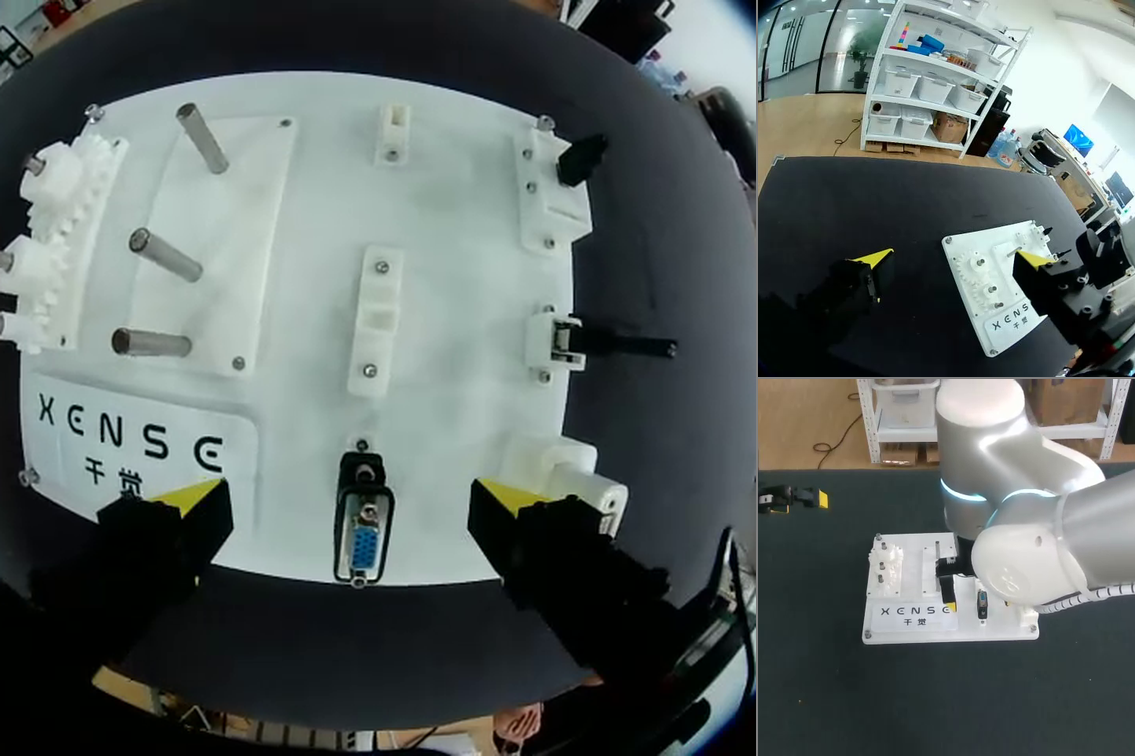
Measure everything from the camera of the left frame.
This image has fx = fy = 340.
In the actual world, the spot at pixel 361,426 is how far from the multi-pin plug at 363,541 (centimetres)? A rough figure will do. Number only. -> 5
The multi-pin plug at 363,541 — depth (centimetres)? A rough figure will do. Number only. -> 9
What depth would a depth sensor at the camera report for the spot at pixel 170,391 (centimetres)? A rough figure will do. Number only. -> 12
Work out how far the spot at pixel 151,487 is from the spot at pixel 258,363. Give it in centimetres. A rough figure will do. Number only. -> 8
The spot at pixel 509,331 is how far from the camera (centimetres)? A rough figure will do. Number only. -> 14
